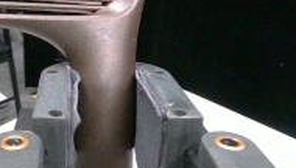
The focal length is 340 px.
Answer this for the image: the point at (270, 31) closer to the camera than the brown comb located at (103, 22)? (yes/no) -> no
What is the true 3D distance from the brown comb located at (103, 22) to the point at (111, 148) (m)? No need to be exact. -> Estimated: 0.04 m.
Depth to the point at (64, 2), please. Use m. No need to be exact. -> 0.10 m.
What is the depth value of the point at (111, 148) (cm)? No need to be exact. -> It's roughly 10 cm from the lens.
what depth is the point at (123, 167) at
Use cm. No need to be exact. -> Somewhere near 10 cm.
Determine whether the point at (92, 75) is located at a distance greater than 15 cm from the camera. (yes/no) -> no
